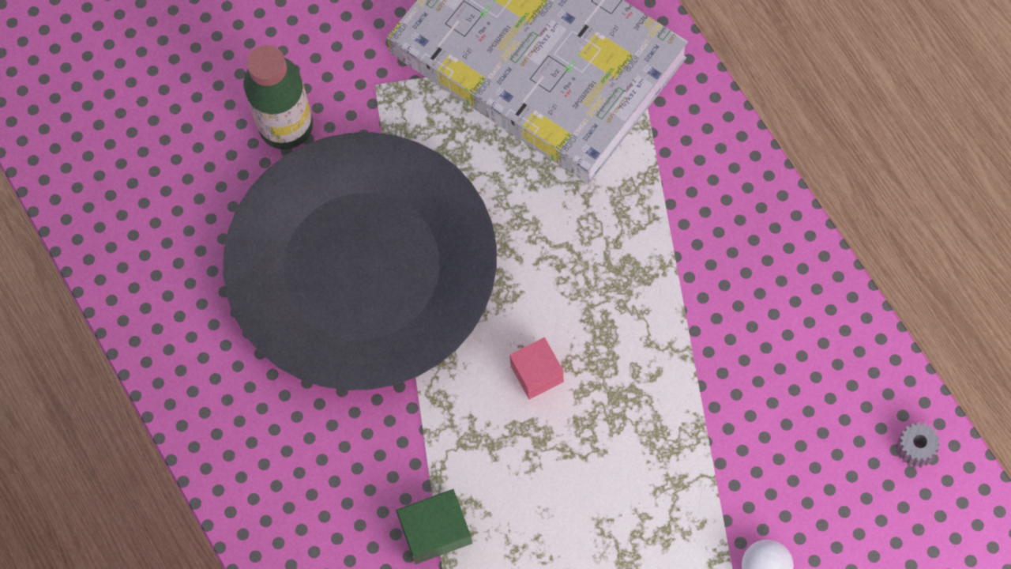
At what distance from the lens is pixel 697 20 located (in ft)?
8.752

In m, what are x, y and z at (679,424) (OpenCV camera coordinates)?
(0.140, 0.113, 1.777)

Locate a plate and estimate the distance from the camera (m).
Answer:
[359,261], 1.828 m

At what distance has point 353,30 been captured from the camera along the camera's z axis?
1905 mm

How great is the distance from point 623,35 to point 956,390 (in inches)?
32.80

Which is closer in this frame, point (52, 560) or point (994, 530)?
point (994, 530)

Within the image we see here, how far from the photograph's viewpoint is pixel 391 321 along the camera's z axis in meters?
1.810

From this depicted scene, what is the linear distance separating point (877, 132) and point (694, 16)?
26.2 centimetres

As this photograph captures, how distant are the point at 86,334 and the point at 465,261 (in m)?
0.874

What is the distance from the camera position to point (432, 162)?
184.0cm

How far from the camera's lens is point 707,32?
2.662m

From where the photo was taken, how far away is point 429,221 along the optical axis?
183.7 cm

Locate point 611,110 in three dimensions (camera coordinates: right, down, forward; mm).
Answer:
(88, -145, 1836)

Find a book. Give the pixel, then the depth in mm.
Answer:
(545, 68), 1850 mm

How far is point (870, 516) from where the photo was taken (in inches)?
68.82

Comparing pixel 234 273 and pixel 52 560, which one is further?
pixel 52 560

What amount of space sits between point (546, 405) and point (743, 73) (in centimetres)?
95.9

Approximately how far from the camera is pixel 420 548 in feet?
5.642
